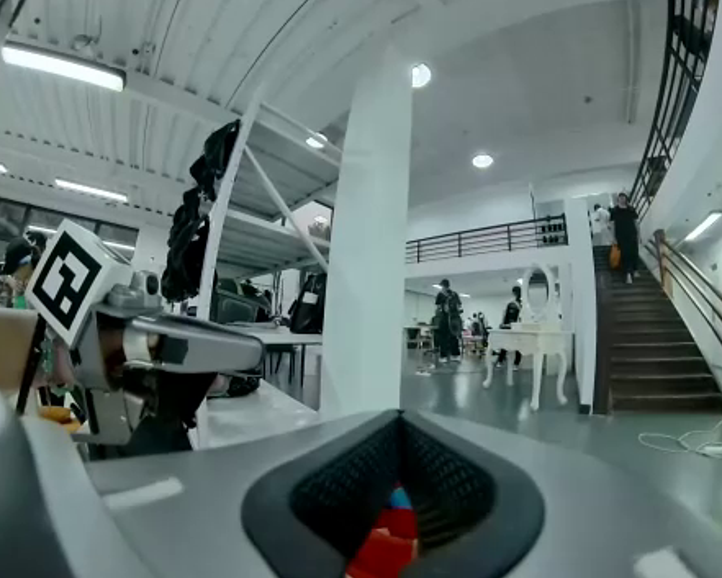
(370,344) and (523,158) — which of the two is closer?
(370,344)

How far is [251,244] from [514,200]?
22.629 feet

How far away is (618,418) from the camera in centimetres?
127.0

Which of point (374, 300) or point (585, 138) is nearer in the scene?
point (374, 300)

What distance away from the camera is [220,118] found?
188.0cm

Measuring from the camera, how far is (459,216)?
21.622 ft

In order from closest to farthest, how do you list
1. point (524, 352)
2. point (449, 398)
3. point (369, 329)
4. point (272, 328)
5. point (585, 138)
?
point (369, 329), point (272, 328), point (524, 352), point (449, 398), point (585, 138)

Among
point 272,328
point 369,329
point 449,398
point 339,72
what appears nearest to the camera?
point 369,329

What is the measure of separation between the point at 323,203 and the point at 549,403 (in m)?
6.974

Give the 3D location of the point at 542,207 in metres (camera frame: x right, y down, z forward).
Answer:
(4.900, -2.294, 5.463)

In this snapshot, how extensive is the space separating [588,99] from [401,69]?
5.628 meters

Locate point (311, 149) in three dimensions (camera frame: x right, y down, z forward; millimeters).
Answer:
(-247, -651, 1088)

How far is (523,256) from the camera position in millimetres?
5347

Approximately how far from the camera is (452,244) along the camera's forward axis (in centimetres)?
660.0

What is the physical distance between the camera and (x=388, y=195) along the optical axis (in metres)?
1.014

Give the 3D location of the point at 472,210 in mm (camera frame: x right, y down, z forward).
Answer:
(3120, -2271, 6389)

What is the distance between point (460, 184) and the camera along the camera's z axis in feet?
20.871

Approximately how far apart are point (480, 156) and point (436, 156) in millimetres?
1232

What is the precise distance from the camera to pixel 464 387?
2.897 metres

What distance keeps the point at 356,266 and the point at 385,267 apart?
0.124 m

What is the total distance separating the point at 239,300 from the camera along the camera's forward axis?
1.324 metres

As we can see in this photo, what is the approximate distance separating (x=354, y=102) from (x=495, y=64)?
14.924 feet

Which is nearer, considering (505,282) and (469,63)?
(469,63)
